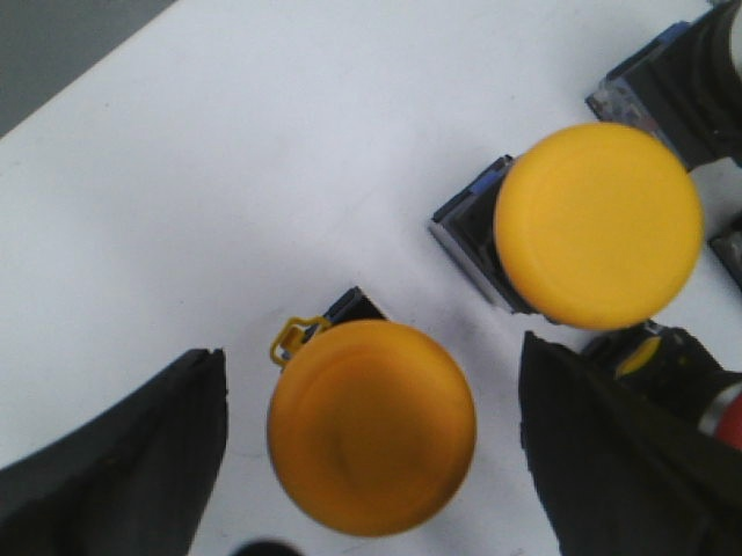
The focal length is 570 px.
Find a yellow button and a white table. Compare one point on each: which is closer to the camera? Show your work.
Yellow button: pixel (371, 426), depth ≈ 10.1 cm
White table: pixel (232, 174), depth ≈ 17.5 cm
Depths: 10.1 < 17.5
Answer: yellow button
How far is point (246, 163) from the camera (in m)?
0.175
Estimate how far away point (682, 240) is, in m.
0.104
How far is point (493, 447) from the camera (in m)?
0.178
